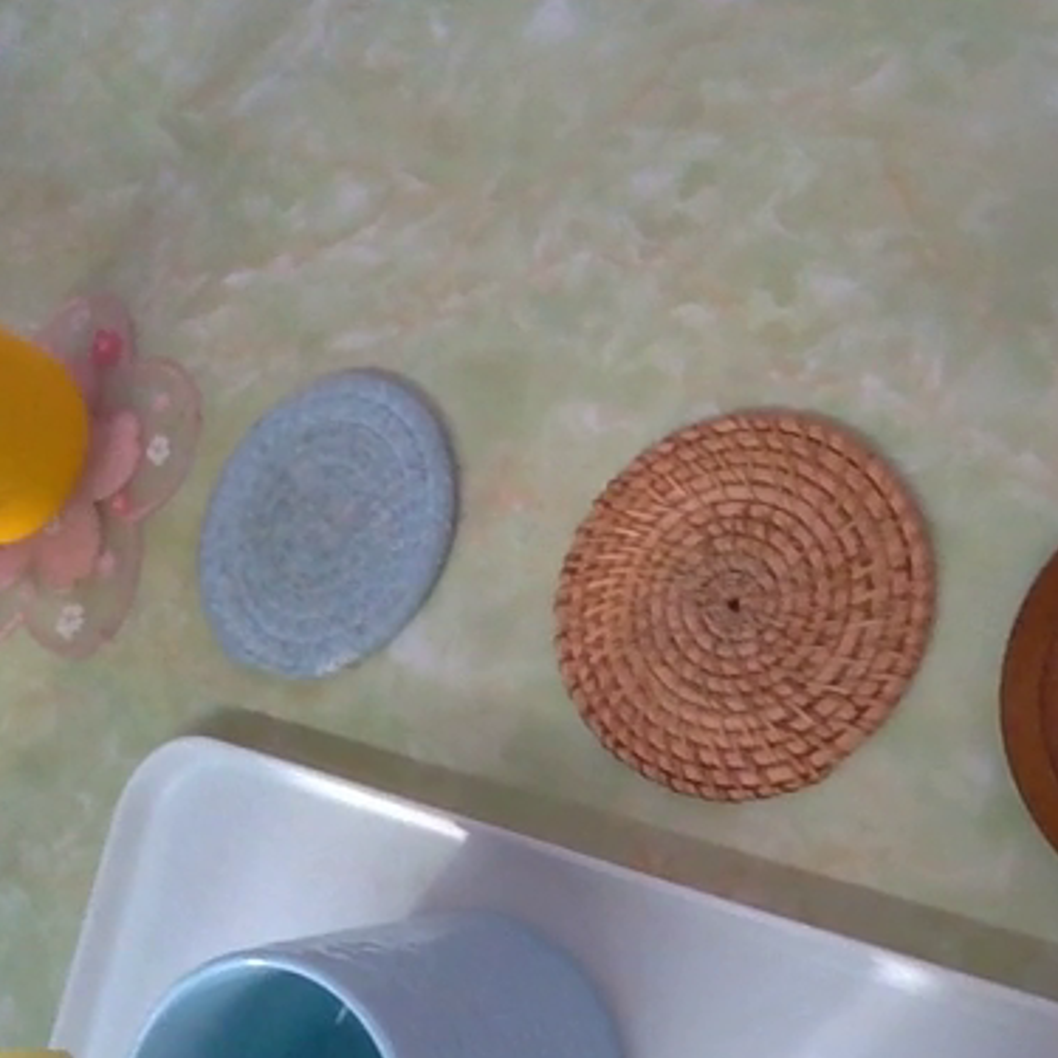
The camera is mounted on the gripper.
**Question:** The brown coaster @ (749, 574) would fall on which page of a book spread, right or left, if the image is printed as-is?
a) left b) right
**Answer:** b

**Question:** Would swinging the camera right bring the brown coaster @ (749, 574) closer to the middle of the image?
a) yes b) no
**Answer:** a

